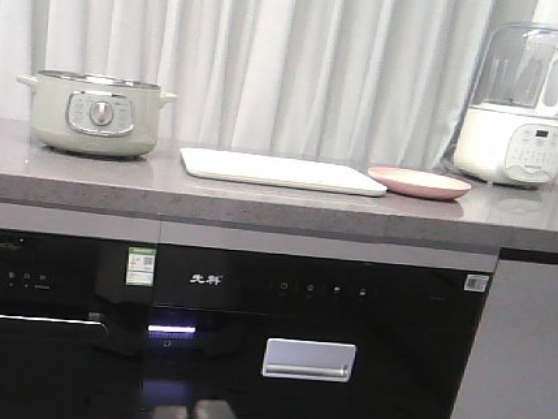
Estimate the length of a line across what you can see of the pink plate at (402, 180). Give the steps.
Physical size ≈ 17.8 cm
Opposite edges: (369, 173), (464, 193)
Apparent size = √((464 − 369)² + (193 − 173)²) = 97 px
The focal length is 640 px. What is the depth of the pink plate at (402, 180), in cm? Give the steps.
Distance = focal length × physical size / apparent size = 640 × 17.8 / 97 = 117.4 cm
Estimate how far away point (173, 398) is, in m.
1.140
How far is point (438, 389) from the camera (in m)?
1.188
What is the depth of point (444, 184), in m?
1.290
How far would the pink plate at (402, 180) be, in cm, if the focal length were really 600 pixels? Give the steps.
Distance = focal length × physical size / apparent size = 600 × 17.8 / 97 = 110.1 cm
